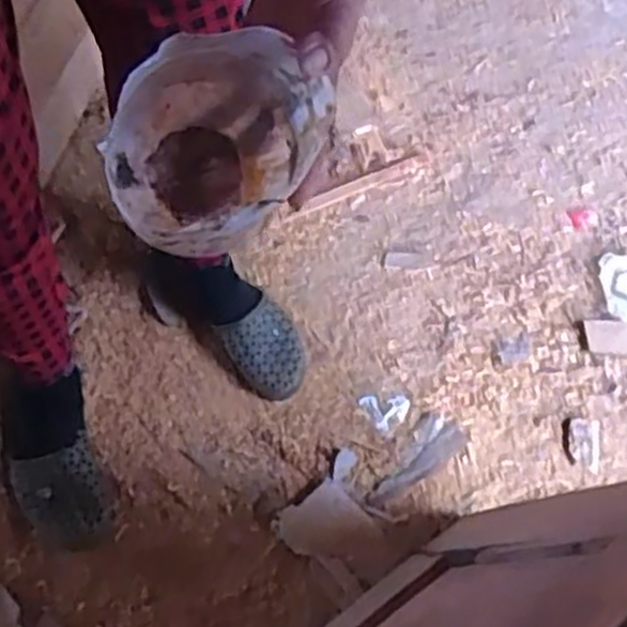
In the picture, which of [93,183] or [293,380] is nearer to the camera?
[293,380]

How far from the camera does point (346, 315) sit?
1.101m

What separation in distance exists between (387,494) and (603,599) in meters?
0.499

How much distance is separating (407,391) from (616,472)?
0.856ft

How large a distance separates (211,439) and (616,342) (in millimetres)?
532

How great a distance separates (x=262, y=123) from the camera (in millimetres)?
547

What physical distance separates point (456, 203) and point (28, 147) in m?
0.686

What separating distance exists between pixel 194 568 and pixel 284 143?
571 millimetres

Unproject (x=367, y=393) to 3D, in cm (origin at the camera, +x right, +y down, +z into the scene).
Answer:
(6.5, 9.7, 104.4)

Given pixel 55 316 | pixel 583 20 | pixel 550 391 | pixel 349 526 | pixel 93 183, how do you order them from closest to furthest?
pixel 55 316 → pixel 349 526 → pixel 550 391 → pixel 93 183 → pixel 583 20

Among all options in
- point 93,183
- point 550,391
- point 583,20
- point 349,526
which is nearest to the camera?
point 349,526

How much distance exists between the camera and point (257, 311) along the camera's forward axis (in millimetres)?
1029

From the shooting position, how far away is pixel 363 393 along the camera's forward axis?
41.18 inches

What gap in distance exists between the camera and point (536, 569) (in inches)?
25.28

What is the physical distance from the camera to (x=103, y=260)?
1.107m

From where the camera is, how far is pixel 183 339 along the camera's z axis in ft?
3.488

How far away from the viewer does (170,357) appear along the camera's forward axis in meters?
1.052

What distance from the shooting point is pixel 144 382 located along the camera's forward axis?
3.390ft

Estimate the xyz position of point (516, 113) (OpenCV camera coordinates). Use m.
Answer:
(0.310, -0.308, 1.296)

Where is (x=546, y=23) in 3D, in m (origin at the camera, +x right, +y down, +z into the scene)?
(0.383, -0.482, 1.389)

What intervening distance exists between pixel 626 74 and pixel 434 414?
2.247ft
